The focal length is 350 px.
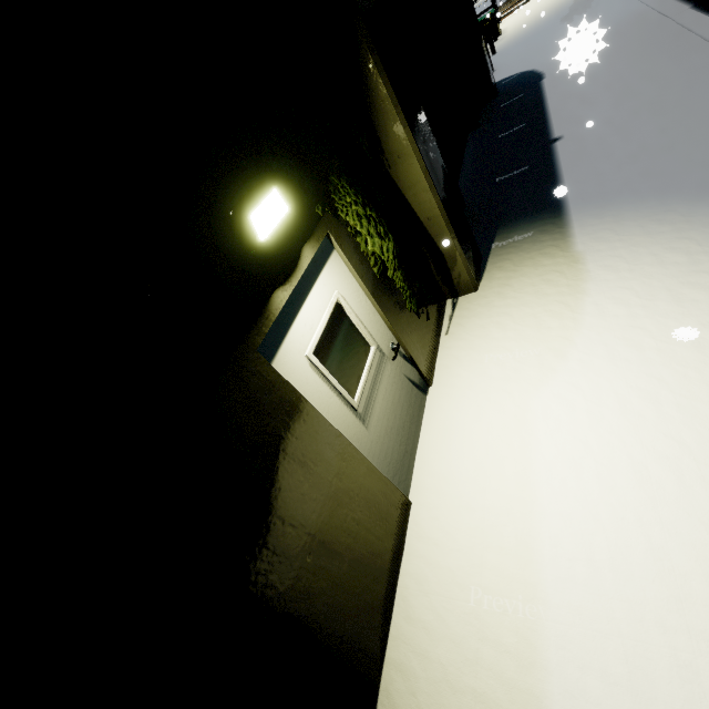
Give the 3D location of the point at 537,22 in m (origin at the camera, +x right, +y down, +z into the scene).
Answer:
(8.13, -14.70, 15.71)

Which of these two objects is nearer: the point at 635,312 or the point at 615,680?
the point at 615,680

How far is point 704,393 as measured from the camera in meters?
2.94

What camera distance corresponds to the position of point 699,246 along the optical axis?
390 centimetres

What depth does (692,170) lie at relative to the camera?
4715 mm

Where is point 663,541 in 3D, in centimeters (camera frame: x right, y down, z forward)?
(216, 131, 249)

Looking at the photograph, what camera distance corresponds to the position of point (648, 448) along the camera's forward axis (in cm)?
290

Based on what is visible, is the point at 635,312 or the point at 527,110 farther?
the point at 527,110

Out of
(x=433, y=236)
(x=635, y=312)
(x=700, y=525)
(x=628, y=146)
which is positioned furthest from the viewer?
(x=628, y=146)

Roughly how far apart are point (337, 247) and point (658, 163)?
17.2 ft

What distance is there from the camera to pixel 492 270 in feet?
18.3

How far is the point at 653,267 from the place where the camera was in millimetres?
4023

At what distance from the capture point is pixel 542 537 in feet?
9.43

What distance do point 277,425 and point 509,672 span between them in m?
2.34

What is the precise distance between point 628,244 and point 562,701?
4705 mm

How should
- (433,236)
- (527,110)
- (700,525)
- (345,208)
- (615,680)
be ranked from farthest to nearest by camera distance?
(527,110), (433,236), (345,208), (700,525), (615,680)

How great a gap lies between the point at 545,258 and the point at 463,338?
1.71 m

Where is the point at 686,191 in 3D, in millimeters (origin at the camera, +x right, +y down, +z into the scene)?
(4237, -2087, 4527)

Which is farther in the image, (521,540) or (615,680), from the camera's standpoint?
(521,540)

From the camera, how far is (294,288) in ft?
9.29

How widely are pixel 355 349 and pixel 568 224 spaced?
4.20m

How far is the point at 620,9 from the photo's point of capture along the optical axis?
10797 millimetres

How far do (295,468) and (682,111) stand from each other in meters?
8.08
